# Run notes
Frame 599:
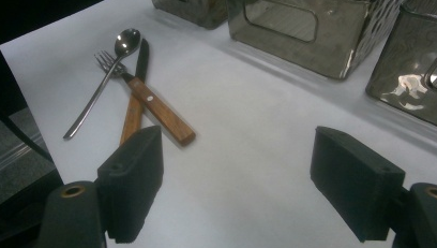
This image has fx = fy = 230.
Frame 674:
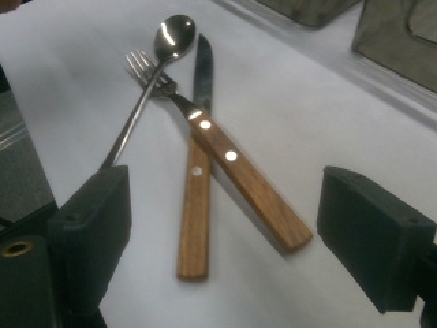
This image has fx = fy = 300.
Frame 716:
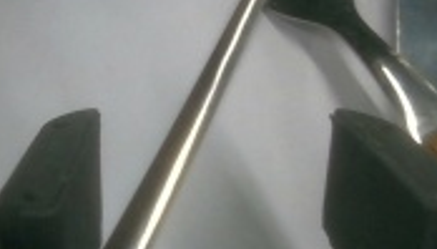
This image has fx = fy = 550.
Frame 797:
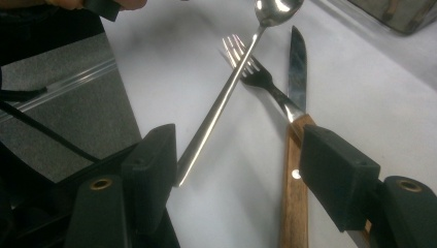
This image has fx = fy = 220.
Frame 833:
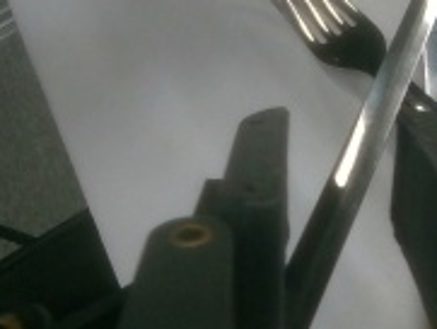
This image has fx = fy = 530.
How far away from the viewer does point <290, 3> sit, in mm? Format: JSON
{"result_mm": 197}

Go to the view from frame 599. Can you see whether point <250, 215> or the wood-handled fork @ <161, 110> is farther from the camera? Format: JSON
{"result": "wood-handled fork @ <161, 110>"}

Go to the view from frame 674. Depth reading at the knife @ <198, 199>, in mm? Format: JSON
{"result_mm": 168}

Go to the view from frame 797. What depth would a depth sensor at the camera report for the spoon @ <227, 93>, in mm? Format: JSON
{"result_mm": 188}

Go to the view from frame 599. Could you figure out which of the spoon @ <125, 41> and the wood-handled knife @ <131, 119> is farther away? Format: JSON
{"result": "spoon"}

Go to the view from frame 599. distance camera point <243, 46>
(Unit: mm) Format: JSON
{"result_mm": 285}

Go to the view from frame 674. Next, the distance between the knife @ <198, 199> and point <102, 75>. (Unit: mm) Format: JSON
{"result_mm": 157}

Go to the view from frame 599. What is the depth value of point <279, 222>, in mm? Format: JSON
{"result_mm": 155}

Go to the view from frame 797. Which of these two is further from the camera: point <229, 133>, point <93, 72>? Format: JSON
{"result": "point <93, 72>"}

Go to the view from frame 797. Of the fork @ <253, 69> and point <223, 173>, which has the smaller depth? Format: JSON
{"result": "point <223, 173>"}

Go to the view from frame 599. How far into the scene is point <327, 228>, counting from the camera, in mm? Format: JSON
{"result_mm": 148}

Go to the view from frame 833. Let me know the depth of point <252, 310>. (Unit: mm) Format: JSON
{"result_mm": 77}

